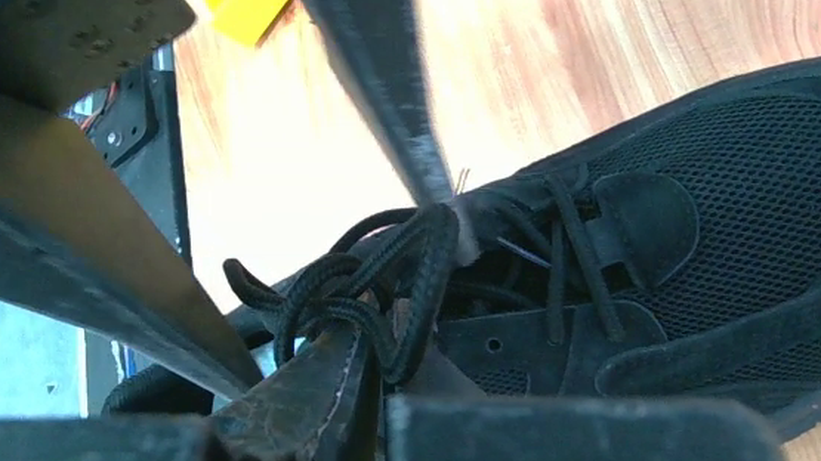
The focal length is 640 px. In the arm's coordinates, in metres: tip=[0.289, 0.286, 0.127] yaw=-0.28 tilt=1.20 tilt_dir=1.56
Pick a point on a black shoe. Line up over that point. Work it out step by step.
Black shoe: at (727, 254)
Where the gripper would land: (445, 316)
Gap right in the picture ≈ 0.068 m
Gap up in the picture ≈ 0.011 m
Picture right, in the arm's axes = (cos(yaw), sin(yaw)) = (cos(-0.28), sin(-0.28)) = (0.961, -0.276)
Picture up, in the arm's axes = (-sin(yaw), cos(yaw)) = (0.276, 0.961)
Move = gap right × picture right + gap up × picture up = 0.068 × (0.961, -0.276) + 0.011 × (0.276, 0.961) = (0.068, -0.008) m
Target = tip + move = (0.289, 0.286) + (0.068, -0.008) = (0.357, 0.278) m
Length of the move = √(0.068² + (-0.008)²) = 0.068 m
Lined up already (within 0.02 m)? 0.068 ≥ 0.02, so no
